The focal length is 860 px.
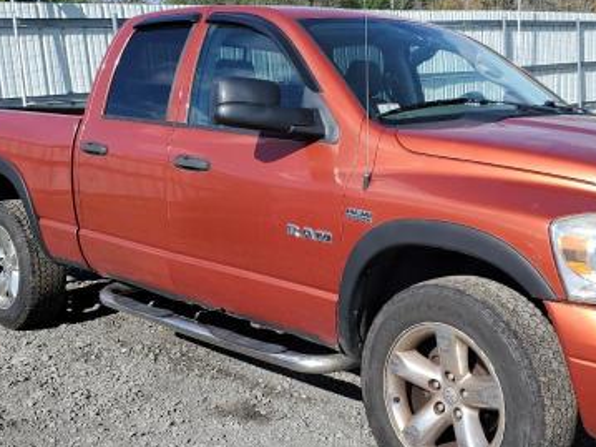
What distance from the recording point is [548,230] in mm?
2741

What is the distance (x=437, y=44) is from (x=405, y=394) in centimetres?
190

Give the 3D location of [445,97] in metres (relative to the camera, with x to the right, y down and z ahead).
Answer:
(0.67, -0.58, 3.89)

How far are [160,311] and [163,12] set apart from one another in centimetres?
158

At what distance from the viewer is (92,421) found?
418 centimetres

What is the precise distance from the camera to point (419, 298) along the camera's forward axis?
3086 mm

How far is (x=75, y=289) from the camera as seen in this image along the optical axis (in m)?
6.41

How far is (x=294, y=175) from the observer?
3.58 meters

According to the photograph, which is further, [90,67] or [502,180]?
[90,67]

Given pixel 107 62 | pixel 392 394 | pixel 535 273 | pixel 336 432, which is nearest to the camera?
pixel 535 273

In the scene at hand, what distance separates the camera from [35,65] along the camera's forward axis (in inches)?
468

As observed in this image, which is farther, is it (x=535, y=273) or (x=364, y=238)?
(x=364, y=238)

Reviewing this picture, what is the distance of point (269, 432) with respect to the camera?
393 centimetres

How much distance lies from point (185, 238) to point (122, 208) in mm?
544

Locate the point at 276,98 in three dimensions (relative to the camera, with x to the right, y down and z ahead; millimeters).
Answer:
(-83, -494, 3447)

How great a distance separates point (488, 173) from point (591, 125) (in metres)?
0.84

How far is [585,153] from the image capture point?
2.97 meters

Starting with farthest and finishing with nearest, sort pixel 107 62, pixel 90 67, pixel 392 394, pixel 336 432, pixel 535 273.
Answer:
pixel 90 67
pixel 107 62
pixel 336 432
pixel 392 394
pixel 535 273

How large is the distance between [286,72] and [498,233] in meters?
1.40

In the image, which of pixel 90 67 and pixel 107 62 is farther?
pixel 90 67

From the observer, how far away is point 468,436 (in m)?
3.05

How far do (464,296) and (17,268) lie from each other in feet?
11.2

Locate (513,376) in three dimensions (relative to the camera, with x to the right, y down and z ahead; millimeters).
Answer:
(711, 504, 2779)
